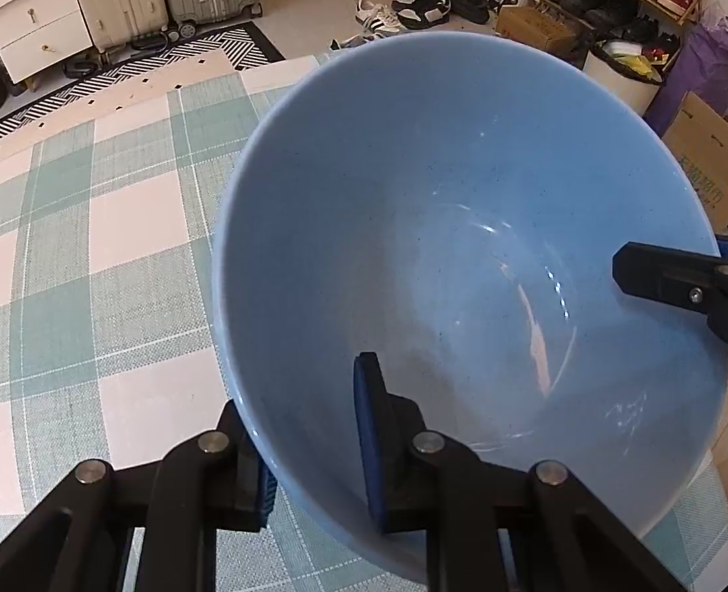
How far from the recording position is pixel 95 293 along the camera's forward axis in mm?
238

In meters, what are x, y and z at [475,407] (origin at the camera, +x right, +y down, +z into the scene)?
(0.045, 0.045, 0.153)

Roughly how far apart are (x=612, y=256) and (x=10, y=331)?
381mm

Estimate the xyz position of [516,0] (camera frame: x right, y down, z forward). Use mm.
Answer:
(735, -1285, 1354)

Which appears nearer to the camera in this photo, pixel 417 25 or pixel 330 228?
pixel 330 228

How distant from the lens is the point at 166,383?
0.718ft

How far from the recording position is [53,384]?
20.5cm

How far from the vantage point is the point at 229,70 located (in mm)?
1113

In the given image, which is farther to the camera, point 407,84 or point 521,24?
point 521,24

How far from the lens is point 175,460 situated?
0.071m

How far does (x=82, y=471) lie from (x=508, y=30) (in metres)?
1.645

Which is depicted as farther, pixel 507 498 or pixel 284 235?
pixel 284 235

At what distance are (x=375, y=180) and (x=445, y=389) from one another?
85 millimetres

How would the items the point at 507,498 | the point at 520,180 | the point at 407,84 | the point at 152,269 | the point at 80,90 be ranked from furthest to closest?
1. the point at 80,90
2. the point at 152,269
3. the point at 520,180
4. the point at 407,84
5. the point at 507,498

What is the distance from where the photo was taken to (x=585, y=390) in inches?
6.07

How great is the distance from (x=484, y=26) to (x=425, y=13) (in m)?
0.281

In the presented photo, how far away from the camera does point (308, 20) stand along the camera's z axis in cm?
130.5

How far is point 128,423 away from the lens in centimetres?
20.4

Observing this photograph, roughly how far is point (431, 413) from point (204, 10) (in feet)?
5.284

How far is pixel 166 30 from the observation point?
1.152 m

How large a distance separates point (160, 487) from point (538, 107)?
180 millimetres

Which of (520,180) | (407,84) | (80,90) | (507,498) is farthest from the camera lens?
(80,90)

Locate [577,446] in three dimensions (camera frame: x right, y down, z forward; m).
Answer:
(0.092, 0.066, 0.146)
